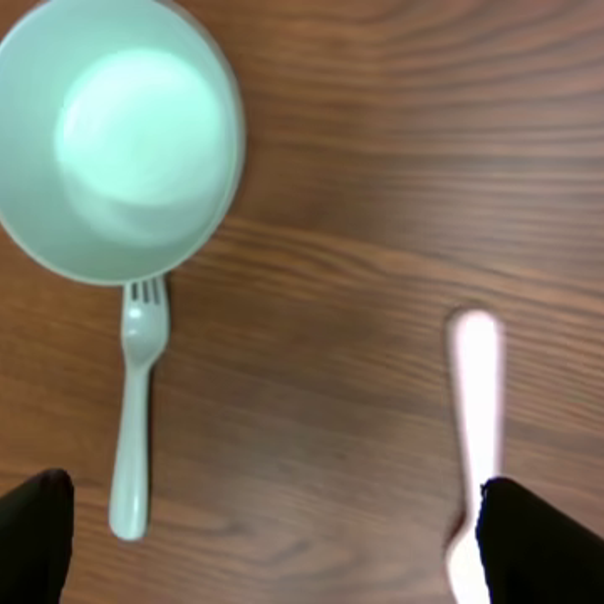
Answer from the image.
> Give me the range from the camera to the white cup. In cm, please. Format: JSON
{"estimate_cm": 27}
> How much should the hand move up or down, in its own frame, to line up with the white cup, in cm? Format: JSON Use signs: + is down.
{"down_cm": -3}
> Estimate the left/right move needed to align the gripper with the white cup. In cm, please. Format: JSON Count left as positive.
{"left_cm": 8}
